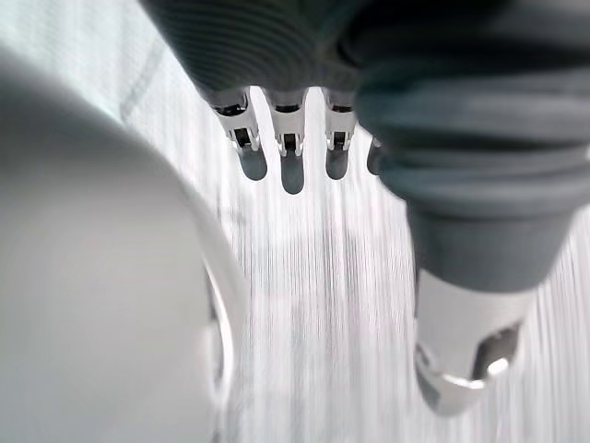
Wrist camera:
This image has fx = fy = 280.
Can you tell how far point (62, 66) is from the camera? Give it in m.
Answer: 0.452 meters
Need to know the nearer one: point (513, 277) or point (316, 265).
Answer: Point (513, 277)
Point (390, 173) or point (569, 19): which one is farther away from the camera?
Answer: Point (390, 173)
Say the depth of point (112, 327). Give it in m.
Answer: 0.195 meters
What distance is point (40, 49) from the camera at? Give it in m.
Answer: 0.443 meters
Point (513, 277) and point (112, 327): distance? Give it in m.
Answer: 0.232 meters
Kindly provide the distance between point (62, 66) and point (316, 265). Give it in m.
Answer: 0.557 meters
